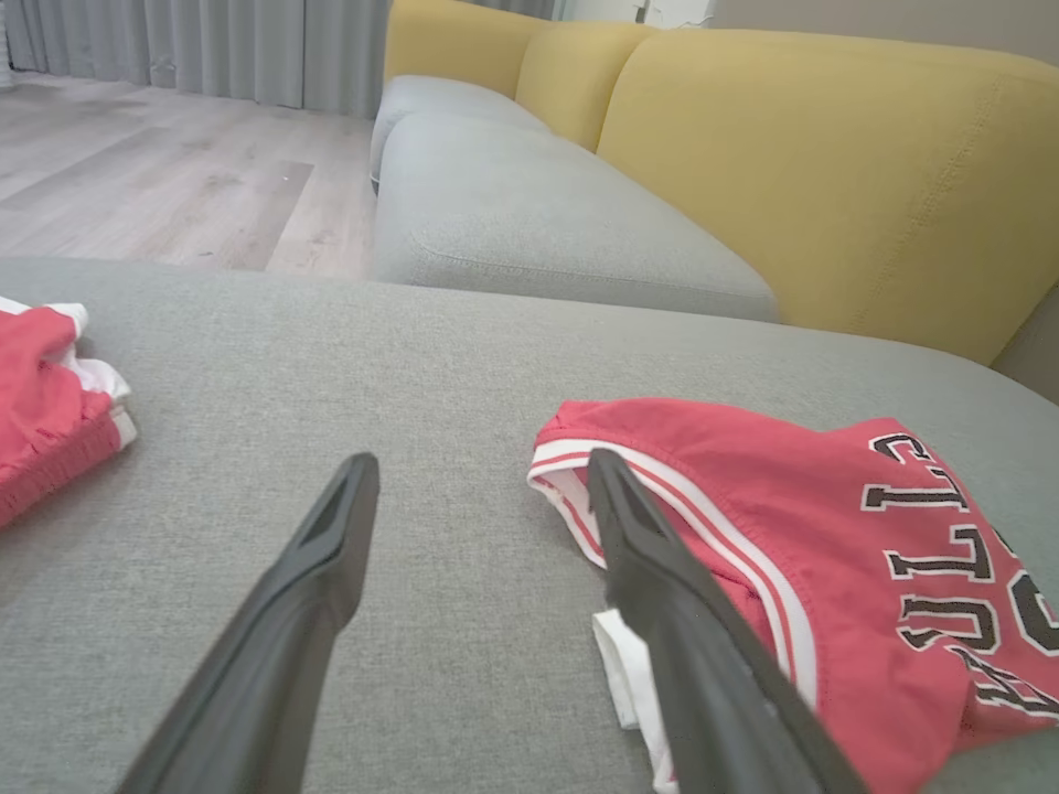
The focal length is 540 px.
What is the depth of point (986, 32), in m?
0.815
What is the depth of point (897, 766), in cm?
17.8
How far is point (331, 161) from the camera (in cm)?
234.1
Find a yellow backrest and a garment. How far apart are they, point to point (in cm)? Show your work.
Yellow backrest: pixel (894, 167), depth ≈ 66.1 cm
Garment: pixel (874, 580), depth ≈ 22.1 cm
Difference across the image ≈ 53.0 cm
Depth difference = 66.1 - 22.1 = 44.0 cm
Straight-line distance = √(difference across the image² + depth difference²) = √(53.0² + 44.0²) = 68.9 cm
